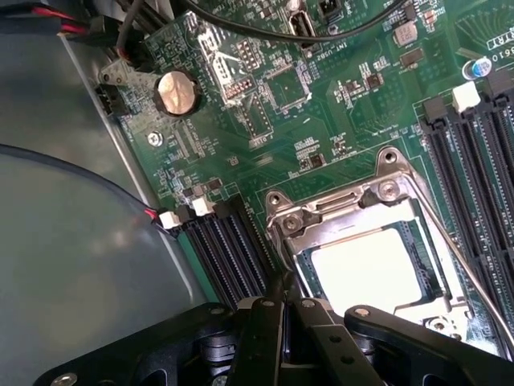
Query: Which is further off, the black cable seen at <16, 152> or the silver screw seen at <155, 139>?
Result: The silver screw.
